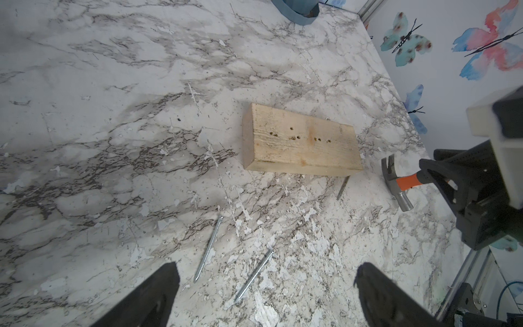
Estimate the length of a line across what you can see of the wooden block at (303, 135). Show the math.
Actual size ≈ 8.4 cm
Endpoints: (300, 173), (305, 115)
Size in the image = √((305 - 300)² + (173 - 115)²) = 58 px
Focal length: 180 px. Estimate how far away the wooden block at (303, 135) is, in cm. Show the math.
Distance = focal length × actual size / size in the image = 180 × 8.4 / 58 = 26.1 cm
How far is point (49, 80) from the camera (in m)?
0.192
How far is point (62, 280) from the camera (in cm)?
15.8
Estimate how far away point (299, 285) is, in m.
0.248
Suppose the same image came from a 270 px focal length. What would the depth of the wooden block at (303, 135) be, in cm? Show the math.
Distance = focal length × actual size / size in the image = 270 × 8.4 / 58 = 39.1 cm
